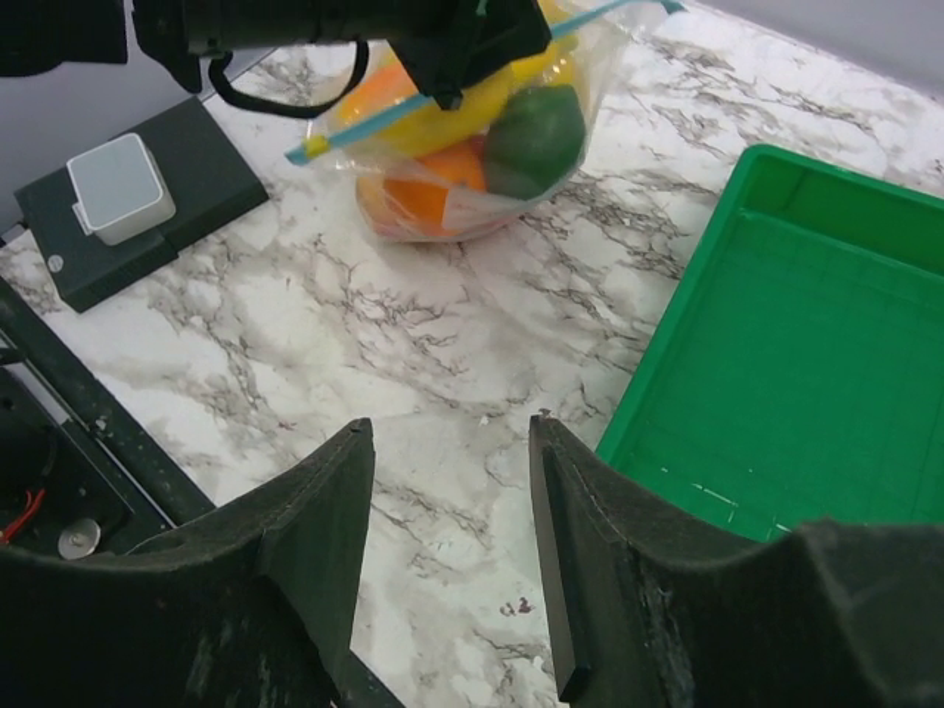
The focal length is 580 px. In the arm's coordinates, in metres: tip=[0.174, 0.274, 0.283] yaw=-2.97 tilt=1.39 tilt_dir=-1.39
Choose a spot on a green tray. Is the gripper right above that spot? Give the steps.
Green tray: at (778, 409)
Spot straight below the gripper: (501, 587)
Gap right in the picture ≈ 0.207 m
Gap up in the picture ≈ 0.115 m
Picture right, in the arm's axes = (cos(yaw), sin(yaw)) = (cos(-2.97), sin(-2.97)) = (-0.985, -0.171)
Picture up, in the arm's axes = (-sin(yaw), cos(yaw)) = (0.171, -0.985)
Move = gap right * picture right + gap up * picture up = 0.207 * (-0.985, -0.171) + 0.115 * (0.171, -0.985) = (-0.184, -0.149) m
New position = tip + move = (0.174, 0.274) + (-0.184, -0.149) = (-0.010, 0.125) m
Distance to move = sqrt((-0.184)^2 + (-0.149)^2) = 0.237 m
Lined up (within 0.02 m)? 0.237 >= 0.02, so no
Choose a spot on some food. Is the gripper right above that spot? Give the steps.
Food: at (536, 140)
Spot straight below the gripper: (501, 587)
Gap right in the picture ≈ 0.037 m
Gap up in the picture ≈ 0.237 m
Picture right, in the arm's axes = (cos(yaw), sin(yaw)) = (cos(-2.97), sin(-2.97)) = (-0.985, -0.171)
Picture up, in the arm's axes = (-sin(yaw), cos(yaw)) = (0.171, -0.985)
Move = gap right * picture right + gap up * picture up = 0.037 * (-0.985, -0.171) + 0.237 * (0.171, -0.985) = (0.004, -0.240) m
New position = tip + move = (0.174, 0.274) + (0.004, -0.240) = (0.178, 0.034) m
Distance to move = sqrt(0.004^2 + (-0.240)^2) = 0.240 m
Lined up (within 0.02 m)? 0.240 >= 0.02, so no
